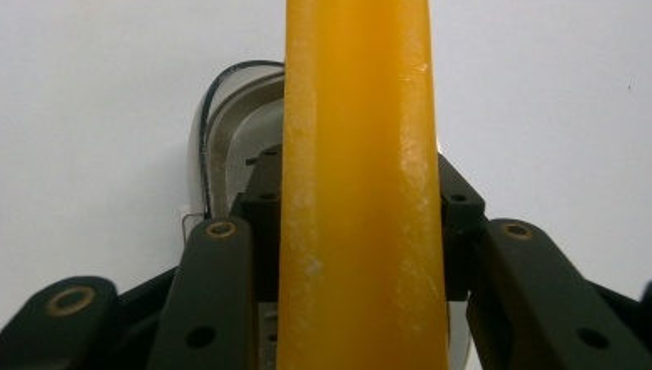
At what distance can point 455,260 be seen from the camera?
84 mm

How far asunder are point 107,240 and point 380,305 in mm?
126

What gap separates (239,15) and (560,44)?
0.659 ft

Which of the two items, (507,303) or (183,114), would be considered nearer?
(507,303)

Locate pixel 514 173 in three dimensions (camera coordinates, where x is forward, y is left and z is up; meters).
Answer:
(0.201, -0.104, 0.007)

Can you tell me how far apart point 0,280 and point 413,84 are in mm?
163

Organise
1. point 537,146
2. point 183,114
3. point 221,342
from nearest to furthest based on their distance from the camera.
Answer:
1. point 221,342
2. point 183,114
3. point 537,146

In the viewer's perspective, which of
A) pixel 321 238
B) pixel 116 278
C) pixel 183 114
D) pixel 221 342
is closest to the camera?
pixel 221 342

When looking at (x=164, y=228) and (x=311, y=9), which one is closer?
(x=311, y=9)

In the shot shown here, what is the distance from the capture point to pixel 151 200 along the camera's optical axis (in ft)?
0.507

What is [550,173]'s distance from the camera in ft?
0.679

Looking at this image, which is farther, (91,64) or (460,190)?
(91,64)

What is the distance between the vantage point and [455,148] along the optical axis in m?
0.195

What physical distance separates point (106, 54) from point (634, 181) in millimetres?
300

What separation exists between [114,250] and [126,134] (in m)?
0.050

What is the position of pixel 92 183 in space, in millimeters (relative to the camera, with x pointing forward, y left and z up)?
(150, 98, 1)

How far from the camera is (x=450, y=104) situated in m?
0.200

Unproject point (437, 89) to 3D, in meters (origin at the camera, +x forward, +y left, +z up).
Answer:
(0.199, -0.061, 0.053)

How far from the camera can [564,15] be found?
0.782 ft

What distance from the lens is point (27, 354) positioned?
0.159ft

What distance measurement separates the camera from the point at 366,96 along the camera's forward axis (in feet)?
0.253

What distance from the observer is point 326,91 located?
0.254ft

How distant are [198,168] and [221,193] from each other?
0.012 metres
